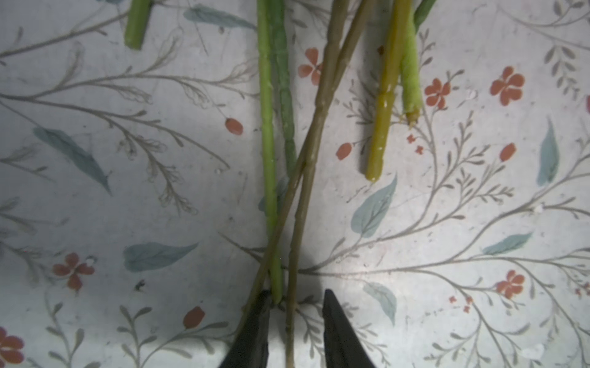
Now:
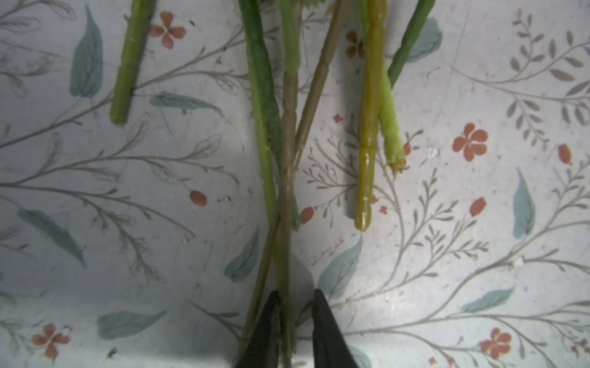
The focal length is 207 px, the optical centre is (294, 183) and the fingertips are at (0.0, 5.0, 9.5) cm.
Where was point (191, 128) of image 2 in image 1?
[228, 48]
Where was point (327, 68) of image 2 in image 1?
out of view
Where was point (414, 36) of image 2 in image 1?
out of view
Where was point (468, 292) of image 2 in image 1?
[491, 235]
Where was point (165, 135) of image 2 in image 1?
[200, 54]
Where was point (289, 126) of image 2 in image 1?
[331, 56]
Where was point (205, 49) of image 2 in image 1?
out of view
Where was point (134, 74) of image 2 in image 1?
out of view
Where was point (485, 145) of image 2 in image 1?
[521, 91]
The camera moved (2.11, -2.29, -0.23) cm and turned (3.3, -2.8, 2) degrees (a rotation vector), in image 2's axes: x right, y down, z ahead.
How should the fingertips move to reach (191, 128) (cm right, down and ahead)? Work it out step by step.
Same point in image 1: (228, 48)
Lens distortion: small, but non-square pixels can throw off triangulation
Depth by eye ≈ 9.1 cm
Right of the camera = (x − centre x) × depth ÷ focal length = (191 − 294) × 9.1 ÷ 207 = -4.5 cm
Down from the camera = (y − centre y) × depth ÷ focal length = (128 − 183) × 9.1 ÷ 207 = -2.4 cm
Offset = (right, down, depth) − fingertips = (-4.5, -2.4, 9.1) − (0.0, 5.0, 9.5) = (-4.5, -7.4, -0.4) cm
Between the fingers? no
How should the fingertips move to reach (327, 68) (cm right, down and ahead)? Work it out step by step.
Same point in image 1: out of view, so can't triangulate
Depth by eye ≈ 9.0 cm
Right of the camera ≈ 1.4 cm
Down from the camera ≈ -4.7 cm
Offset = (right, down, depth) − fingertips = (1.4, -4.7, 9.0) − (0.0, 5.0, 9.5) = (1.4, -9.7, -0.5) cm
Between the fingers? no
